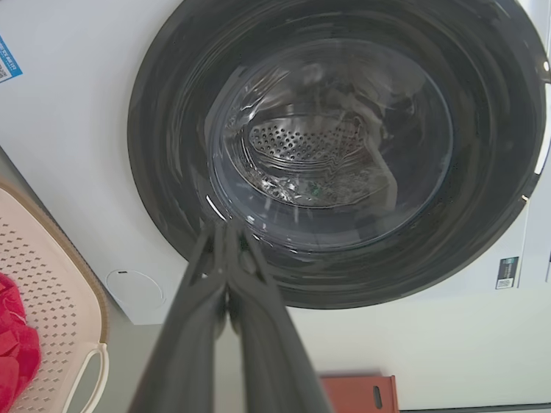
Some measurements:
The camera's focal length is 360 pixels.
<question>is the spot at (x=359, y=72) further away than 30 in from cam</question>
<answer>no</answer>
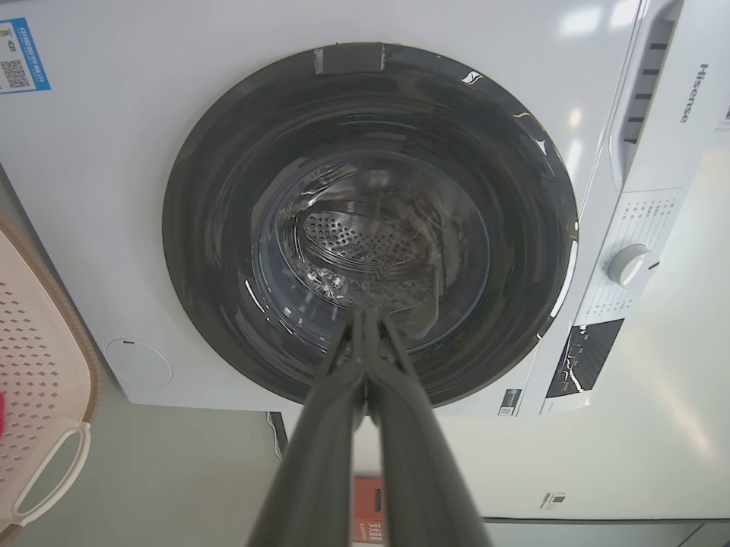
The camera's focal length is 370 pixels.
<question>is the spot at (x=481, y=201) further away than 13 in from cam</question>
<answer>yes</answer>
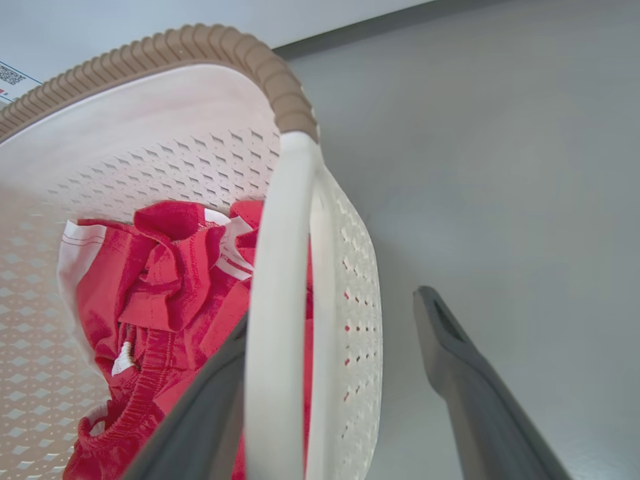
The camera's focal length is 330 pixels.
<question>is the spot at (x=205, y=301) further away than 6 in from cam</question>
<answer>yes</answer>
